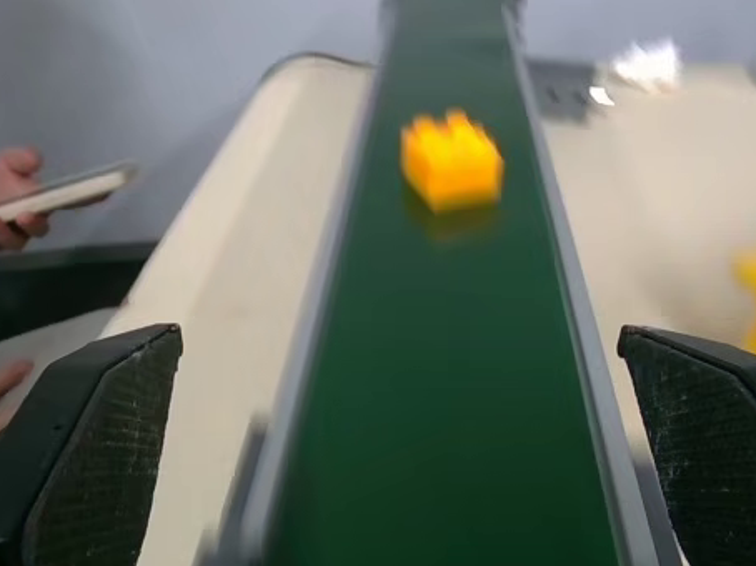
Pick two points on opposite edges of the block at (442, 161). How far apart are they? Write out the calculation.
Actual span ≈ 3.9 cm
Endpoints: (401, 170), (498, 151)
Apparent span = √((498 - 401)² + (170 - 151)²) = 99 px
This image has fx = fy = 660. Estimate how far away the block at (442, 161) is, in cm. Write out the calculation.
Depth = focal length · actual span / apparent span = 660 · 3.9 / 99 = 26.0 cm
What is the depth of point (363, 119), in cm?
32.1
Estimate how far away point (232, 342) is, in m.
0.308
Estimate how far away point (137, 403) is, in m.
0.085
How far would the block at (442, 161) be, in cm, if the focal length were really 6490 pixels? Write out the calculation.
Depth = focal length · actual span / apparent span = 6490 · 3.9 / 99 = 255.7 cm
